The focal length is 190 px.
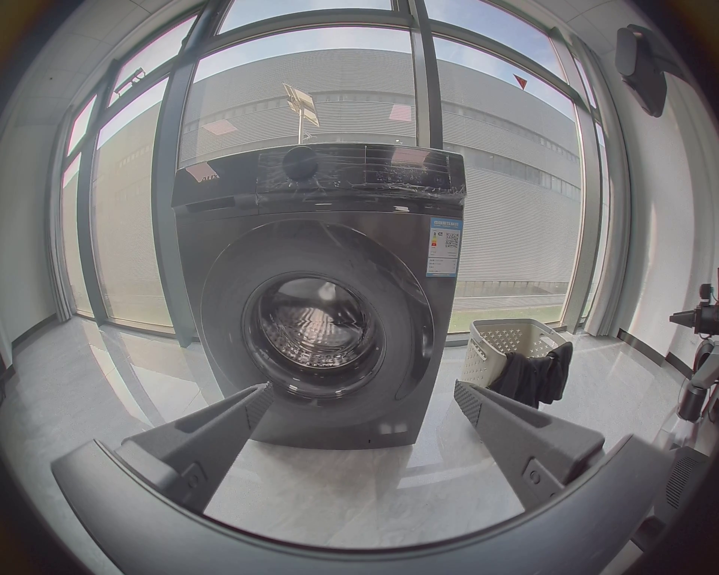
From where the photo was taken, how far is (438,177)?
0.290 meters

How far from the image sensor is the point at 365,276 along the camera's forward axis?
0.341 metres

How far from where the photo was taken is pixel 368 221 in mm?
314

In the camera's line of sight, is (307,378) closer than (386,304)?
No

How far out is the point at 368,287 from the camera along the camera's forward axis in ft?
1.138

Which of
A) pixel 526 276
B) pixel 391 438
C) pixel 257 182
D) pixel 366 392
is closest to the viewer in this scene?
pixel 257 182

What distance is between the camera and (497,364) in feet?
1.623

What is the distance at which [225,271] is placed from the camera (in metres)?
0.301

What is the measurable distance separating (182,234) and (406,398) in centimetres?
63.5

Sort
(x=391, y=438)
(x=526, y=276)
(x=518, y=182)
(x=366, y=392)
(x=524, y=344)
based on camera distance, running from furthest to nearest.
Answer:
(x=526, y=276), (x=518, y=182), (x=524, y=344), (x=391, y=438), (x=366, y=392)

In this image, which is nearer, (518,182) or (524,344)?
(524,344)

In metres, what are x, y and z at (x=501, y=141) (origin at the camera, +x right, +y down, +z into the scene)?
(0.824, -0.849, 0.791)

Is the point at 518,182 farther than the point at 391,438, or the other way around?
the point at 518,182

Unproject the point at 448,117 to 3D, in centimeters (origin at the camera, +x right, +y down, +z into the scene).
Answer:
(47.4, -90.0, 76.1)

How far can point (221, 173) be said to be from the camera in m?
0.274

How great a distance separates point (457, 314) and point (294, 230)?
1.134 metres

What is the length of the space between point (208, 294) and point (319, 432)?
47.9 cm

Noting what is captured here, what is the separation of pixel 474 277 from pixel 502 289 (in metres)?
0.258

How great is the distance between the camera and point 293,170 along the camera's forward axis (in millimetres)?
278

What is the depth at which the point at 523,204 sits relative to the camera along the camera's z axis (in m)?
0.916

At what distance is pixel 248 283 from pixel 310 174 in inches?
8.51

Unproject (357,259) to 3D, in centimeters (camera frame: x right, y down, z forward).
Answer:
(-0.3, -4.7, 32.9)

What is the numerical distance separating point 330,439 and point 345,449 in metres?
0.078
